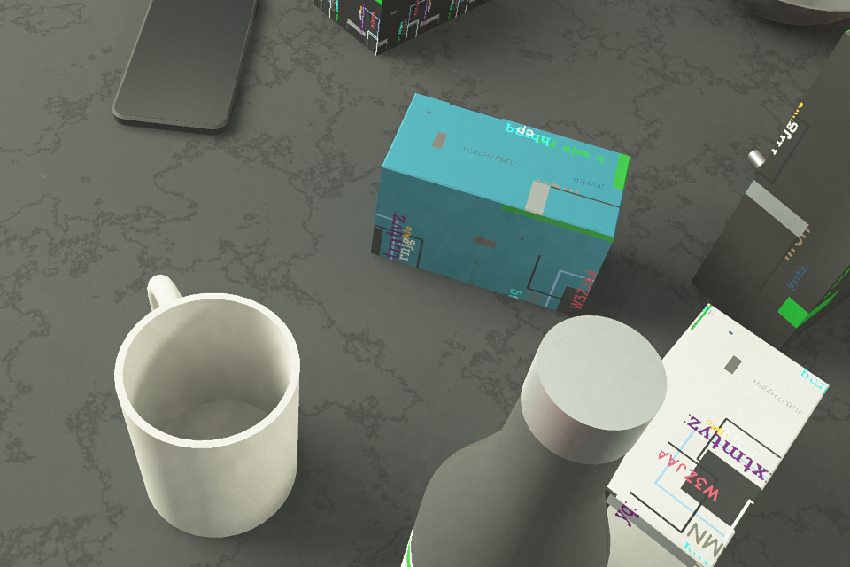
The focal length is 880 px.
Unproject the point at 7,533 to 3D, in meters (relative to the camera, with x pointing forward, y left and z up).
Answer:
(0.385, 0.183, -0.110)

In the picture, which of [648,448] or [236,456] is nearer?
[236,456]

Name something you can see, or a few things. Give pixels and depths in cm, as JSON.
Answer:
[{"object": "mug", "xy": [211, 395], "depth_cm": 42.6}]

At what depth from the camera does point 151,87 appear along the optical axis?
0.55 meters

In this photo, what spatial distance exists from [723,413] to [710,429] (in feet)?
0.04

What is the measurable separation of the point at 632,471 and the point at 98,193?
33.6 cm

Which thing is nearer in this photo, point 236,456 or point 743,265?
point 236,456

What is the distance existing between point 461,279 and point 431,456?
0.365 feet

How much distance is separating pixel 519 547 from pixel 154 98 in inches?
16.15

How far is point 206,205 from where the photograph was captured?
0.51 metres

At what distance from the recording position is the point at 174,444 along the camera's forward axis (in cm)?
32.4

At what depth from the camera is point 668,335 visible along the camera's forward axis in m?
0.50

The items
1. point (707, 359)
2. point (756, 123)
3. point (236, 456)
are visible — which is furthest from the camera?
point (756, 123)

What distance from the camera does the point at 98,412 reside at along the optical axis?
425 mm

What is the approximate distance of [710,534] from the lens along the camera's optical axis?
1.135ft

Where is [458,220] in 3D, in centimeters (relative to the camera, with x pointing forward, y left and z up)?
(46.2, -1.8, 3.3)

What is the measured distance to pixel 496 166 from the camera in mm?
458

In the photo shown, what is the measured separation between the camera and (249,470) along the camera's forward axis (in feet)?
1.15
